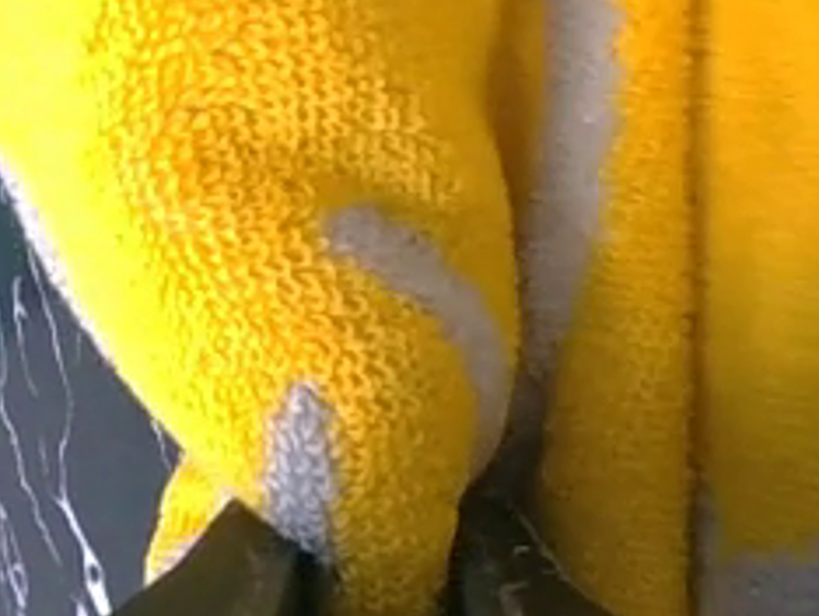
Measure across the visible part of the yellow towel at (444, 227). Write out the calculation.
Physical size: about 6.2 cm
Edge pixels: (29, 227), (687, 227)
Size in pixels = 687 - 29 = 658 px
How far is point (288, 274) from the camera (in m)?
0.110
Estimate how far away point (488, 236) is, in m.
0.118
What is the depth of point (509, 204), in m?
0.122
